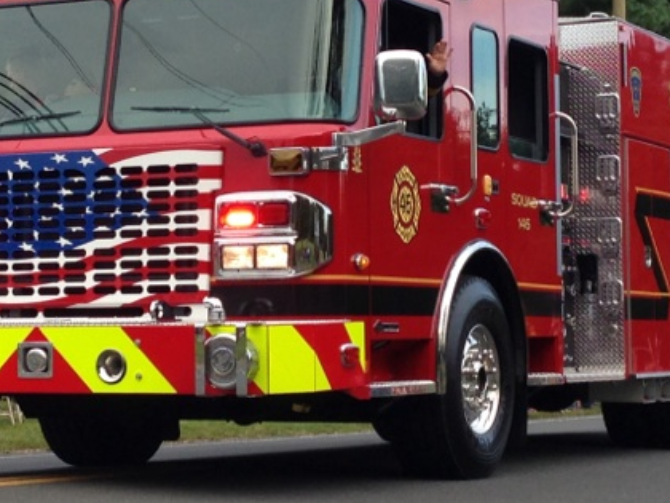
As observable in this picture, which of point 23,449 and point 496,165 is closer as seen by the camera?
point 496,165

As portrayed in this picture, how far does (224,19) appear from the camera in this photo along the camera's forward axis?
35.9 ft

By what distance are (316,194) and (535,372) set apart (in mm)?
3203

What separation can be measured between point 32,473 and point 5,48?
2651 mm

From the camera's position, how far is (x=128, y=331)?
10.3m

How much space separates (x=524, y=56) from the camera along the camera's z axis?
13.1 meters

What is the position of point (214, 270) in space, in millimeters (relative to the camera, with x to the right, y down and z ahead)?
(-645, 103, 10491)

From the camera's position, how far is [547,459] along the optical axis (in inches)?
567

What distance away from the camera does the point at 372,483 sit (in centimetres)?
1175

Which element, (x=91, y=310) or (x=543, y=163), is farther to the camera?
(x=543, y=163)

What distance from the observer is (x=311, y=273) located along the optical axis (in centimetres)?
1045

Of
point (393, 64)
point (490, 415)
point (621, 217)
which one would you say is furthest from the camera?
point (621, 217)

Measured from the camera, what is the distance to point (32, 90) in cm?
1133

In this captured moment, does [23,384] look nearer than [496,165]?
Yes

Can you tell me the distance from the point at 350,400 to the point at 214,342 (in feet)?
4.05

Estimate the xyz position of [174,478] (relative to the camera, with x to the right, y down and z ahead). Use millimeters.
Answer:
(-963, 1361, 11772)

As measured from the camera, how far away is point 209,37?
11.0 m

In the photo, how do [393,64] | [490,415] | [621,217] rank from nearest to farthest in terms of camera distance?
[393,64]
[490,415]
[621,217]

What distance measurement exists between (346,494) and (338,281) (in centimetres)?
125

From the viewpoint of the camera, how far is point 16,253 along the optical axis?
36.1ft

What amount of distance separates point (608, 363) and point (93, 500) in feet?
17.2

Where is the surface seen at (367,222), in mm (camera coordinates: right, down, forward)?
(179, -158, 10801)

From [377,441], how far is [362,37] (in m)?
6.24
